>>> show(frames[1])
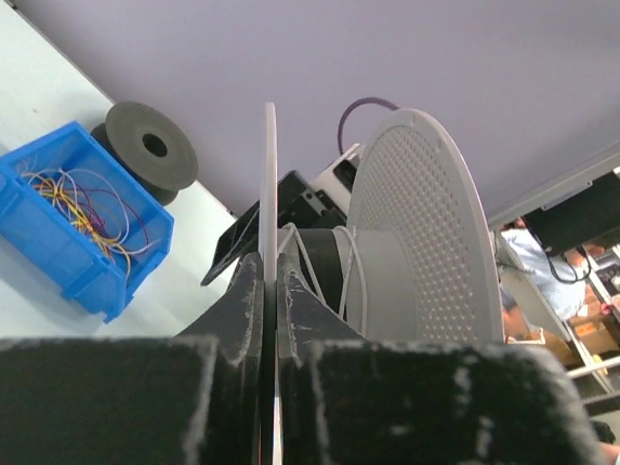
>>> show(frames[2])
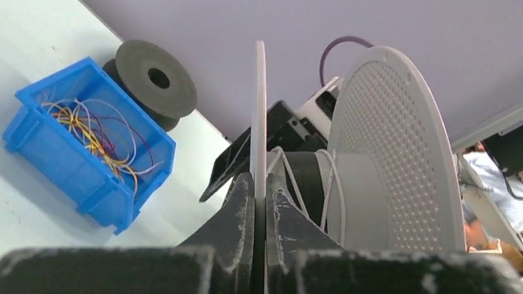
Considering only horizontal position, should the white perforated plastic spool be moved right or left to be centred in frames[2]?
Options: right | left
left
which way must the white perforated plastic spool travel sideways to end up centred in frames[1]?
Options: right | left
left
